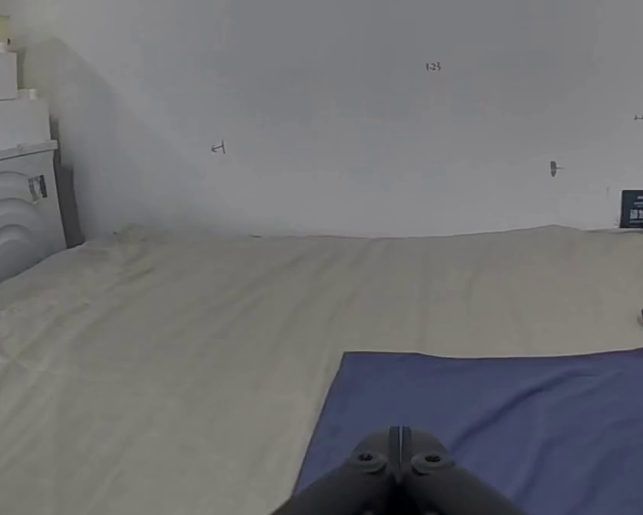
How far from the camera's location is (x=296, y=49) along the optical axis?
113.8 centimetres

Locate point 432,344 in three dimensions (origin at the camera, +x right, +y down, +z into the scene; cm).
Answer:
(14.6, 11.9, 56.6)

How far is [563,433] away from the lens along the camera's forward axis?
1.166 ft

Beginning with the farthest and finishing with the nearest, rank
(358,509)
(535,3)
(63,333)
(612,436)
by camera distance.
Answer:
(535,3) → (63,333) → (612,436) → (358,509)

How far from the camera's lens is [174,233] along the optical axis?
4.355 ft

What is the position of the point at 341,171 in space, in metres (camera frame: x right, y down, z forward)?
(0.053, -0.243, 1.209)

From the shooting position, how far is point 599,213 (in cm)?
106.2

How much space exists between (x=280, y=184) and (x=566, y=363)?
0.96 metres

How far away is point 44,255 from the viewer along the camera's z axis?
126.3cm

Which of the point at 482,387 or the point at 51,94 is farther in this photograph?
the point at 51,94

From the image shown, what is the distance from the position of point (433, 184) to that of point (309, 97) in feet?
1.40

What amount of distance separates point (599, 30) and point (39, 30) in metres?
1.91

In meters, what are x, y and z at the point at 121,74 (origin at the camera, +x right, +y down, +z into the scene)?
(-0.682, -0.586, 1.285)

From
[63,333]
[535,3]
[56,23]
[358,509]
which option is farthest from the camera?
[56,23]

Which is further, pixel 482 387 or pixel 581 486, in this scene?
pixel 482 387

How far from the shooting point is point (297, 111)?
3.904 ft

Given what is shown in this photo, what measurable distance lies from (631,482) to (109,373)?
24.15 inches

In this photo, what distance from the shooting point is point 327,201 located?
124.2cm

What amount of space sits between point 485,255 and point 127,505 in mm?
820

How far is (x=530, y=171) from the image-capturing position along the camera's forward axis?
1082mm

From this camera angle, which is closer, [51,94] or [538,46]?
[538,46]

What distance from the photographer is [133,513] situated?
32.1 cm

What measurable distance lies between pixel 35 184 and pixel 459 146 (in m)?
1.30
